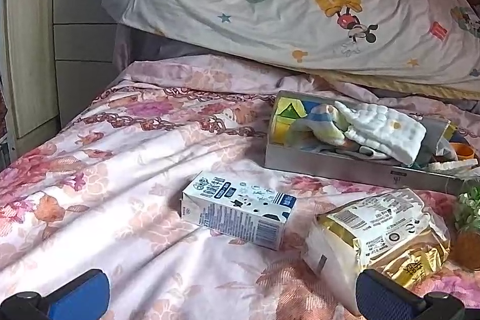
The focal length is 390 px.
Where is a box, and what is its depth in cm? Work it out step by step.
Position in the image: (226, 205)
Opposite edges: (183, 191), (285, 223)
Apparent span = √((285 − 183)² + (223 − 191)²) = 107 px
Physical span ≈ 11.4 cm
Depth = focal length × physical span / apparent span = 390 × 11.4 / 107 = 41.6 cm
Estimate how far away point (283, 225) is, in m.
0.377
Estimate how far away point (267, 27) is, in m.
0.782
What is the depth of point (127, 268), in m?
0.338
